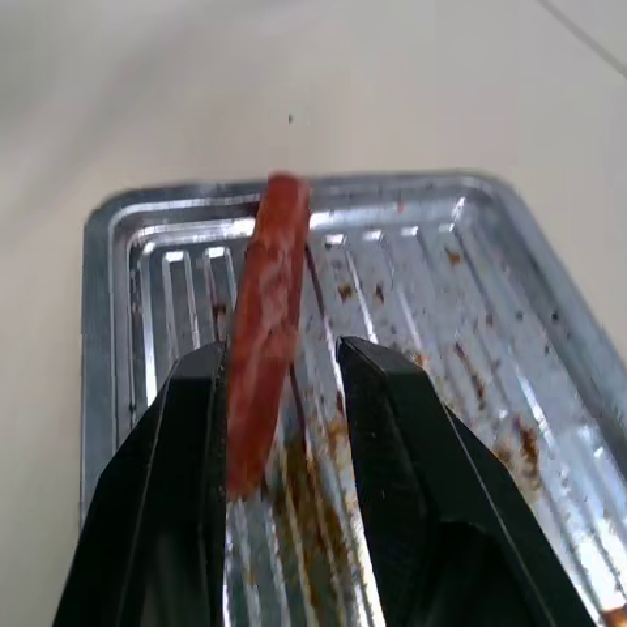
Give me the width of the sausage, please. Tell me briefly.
It measures about 0.6 in.
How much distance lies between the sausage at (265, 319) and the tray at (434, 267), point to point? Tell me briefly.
Around 2.6 in.
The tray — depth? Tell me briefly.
About 6.3 in from the camera.
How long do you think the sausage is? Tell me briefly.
Approximately 3.4 in.
